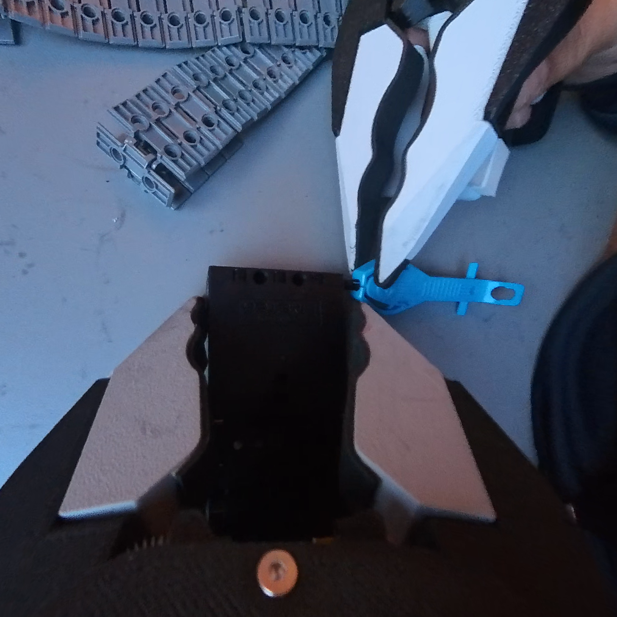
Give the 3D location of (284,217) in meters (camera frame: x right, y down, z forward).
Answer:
(-0.014, -0.044, 0.172)

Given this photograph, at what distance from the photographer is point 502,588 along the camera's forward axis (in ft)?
0.17

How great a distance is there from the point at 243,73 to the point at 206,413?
16.5 centimetres

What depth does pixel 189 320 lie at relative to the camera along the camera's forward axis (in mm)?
111

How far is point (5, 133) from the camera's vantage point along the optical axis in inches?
5.34

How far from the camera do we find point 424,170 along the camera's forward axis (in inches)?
5.26

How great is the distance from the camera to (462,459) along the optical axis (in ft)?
0.23

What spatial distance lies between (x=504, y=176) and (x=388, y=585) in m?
0.24

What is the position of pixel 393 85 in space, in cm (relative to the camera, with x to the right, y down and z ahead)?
(3.2, -8.7, 14.6)

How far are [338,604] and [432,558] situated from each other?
0.053 ft

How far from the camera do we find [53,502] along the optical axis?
2.20 inches

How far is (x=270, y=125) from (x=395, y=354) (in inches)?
5.38

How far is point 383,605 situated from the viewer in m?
0.04

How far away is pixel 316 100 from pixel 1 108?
0.14 m

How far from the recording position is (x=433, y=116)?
0.436 ft

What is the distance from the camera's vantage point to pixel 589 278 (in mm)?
226

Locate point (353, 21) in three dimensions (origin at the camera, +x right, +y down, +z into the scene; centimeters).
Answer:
(1.8, -12.4, 16.1)
